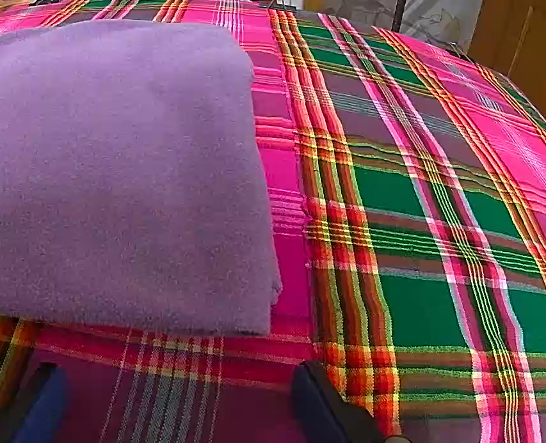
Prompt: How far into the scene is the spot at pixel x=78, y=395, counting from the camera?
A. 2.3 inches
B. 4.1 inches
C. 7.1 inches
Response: B

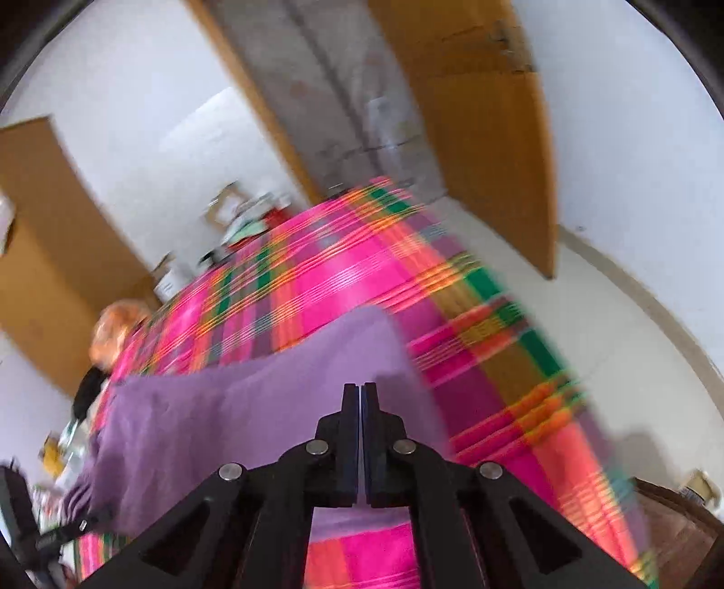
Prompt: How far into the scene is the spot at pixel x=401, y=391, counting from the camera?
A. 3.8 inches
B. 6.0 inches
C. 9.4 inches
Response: B

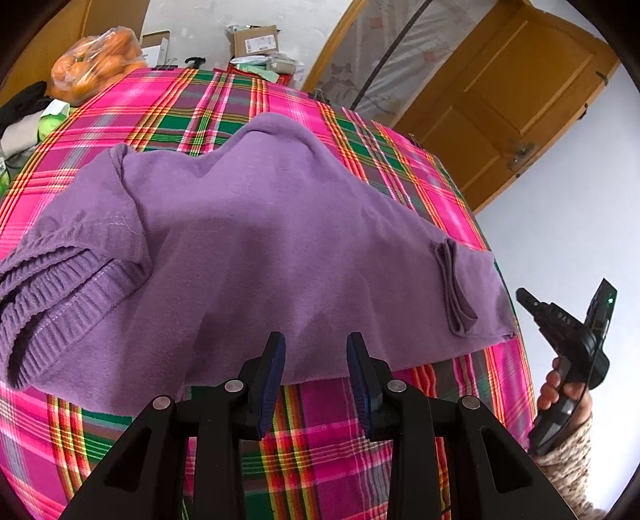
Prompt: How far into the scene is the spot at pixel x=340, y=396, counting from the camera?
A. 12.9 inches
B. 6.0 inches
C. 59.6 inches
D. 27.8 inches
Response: B

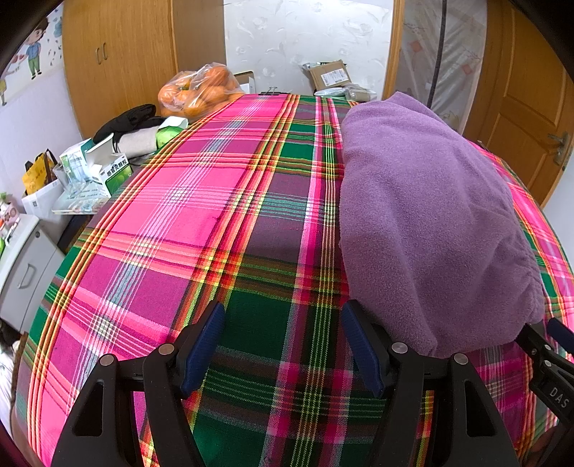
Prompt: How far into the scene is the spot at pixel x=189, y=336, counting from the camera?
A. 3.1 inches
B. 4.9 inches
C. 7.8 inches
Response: A

